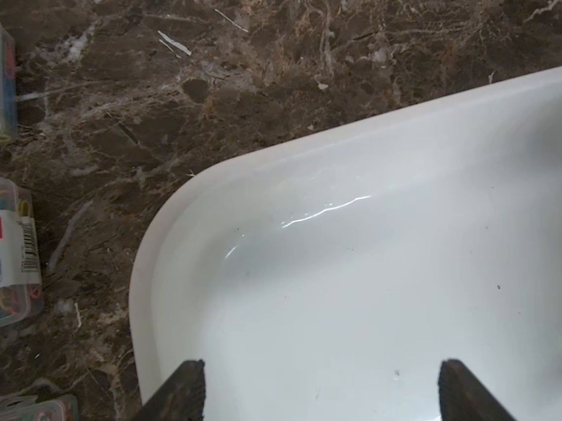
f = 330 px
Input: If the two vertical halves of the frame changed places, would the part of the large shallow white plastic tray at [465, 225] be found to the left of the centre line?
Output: Yes.
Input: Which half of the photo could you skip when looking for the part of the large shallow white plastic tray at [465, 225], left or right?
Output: Left.
